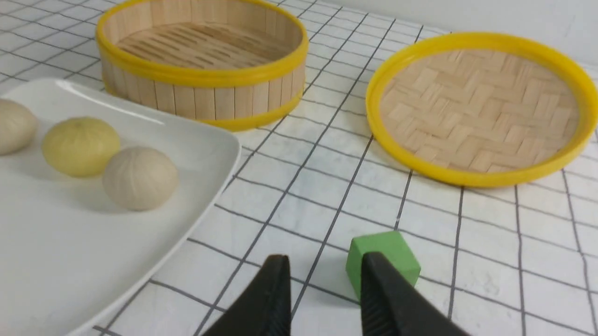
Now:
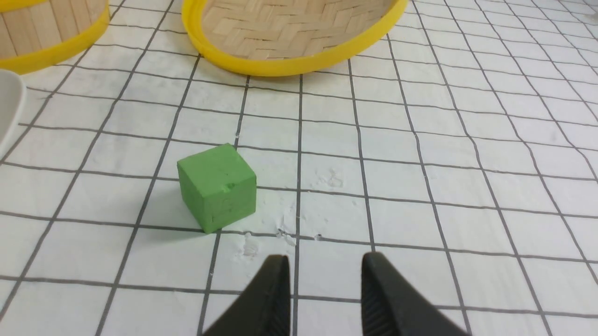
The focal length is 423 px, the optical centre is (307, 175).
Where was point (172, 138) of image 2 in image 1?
[341, 209]
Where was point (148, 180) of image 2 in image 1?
[319, 244]
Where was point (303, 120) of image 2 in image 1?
[463, 216]
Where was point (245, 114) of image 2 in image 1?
[406, 199]
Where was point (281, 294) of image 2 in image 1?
on the gripper
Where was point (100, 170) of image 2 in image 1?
[283, 226]
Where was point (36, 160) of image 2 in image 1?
[236, 206]
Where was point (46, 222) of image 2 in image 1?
[238, 262]
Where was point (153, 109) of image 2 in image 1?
[329, 180]
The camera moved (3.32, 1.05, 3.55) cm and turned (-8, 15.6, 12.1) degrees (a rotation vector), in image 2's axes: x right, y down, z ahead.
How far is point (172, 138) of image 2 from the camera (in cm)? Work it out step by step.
Match in image 1: (341, 209)
Lens distortion: small
With the camera's turn undone = (341, 209) rotated by (8, -15.6, -12.1) degrees = (226, 154)
Shift in x = 226 − 172 = 54 px
Pixels from centre = 226 − 307 = -81 px
Depth = (focal length × move right − pixels from centre × move ahead) ÷ shift = (423 × 3.32 − (-81) × 3.55) ÷ 54 = (1404.36 − (-287.55)) ÷ 54 = 1691.91 ÷ 54 = 31.3 cm
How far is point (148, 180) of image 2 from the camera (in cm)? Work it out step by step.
Match in image 1: (319, 244)
Lens distortion: small
With the camera's turn undone = (319, 244) rotated by (8, -15.6, -12.1) degrees = (211, 194)
Shift in x = 211 − 148 = 63 px
Pixels from centre = 211 − 307 = -96 px
Depth = (focal length × move right − pixels from centre × move ahead) ÷ shift = (423 × 3.32 − (-96) × 3.55) ÷ 63 = (1404.36 − (-340.8)) ÷ 63 = 1745.16 ÷ 63 = 27.7 cm
